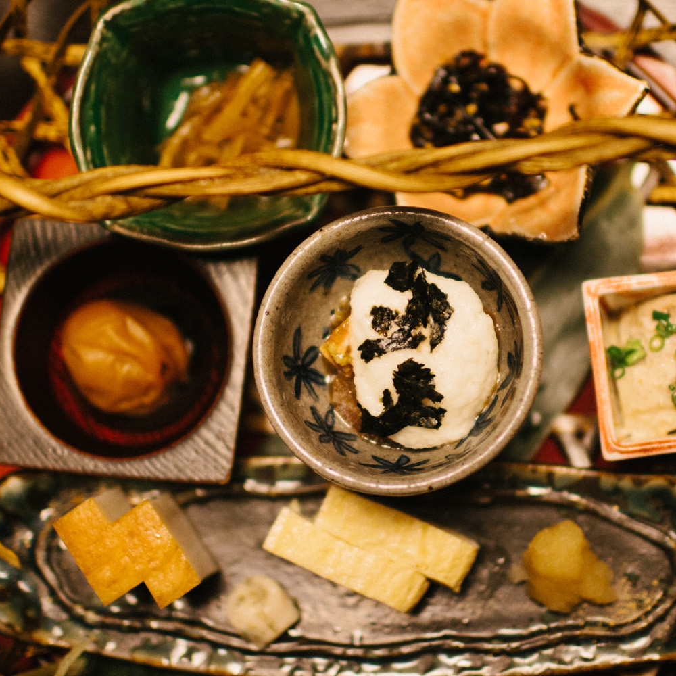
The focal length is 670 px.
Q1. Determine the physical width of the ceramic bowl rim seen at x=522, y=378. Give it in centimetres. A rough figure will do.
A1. about 9 centimetres

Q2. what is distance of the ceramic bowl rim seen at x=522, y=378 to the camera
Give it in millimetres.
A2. about 202 millimetres

